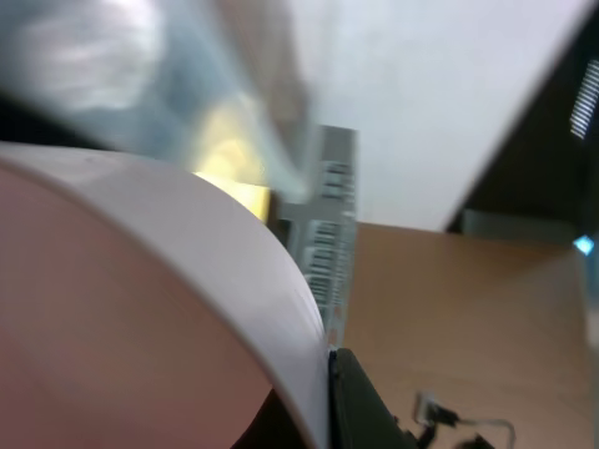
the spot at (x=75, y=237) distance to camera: 10.0 cm
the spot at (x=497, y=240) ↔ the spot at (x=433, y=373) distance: 44.6 cm
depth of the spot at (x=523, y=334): 112.4 cm
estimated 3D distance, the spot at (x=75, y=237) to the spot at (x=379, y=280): 114.9 cm
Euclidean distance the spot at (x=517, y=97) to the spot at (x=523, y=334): 78.0 cm
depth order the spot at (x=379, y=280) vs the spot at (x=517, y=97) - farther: The spot at (x=379, y=280)
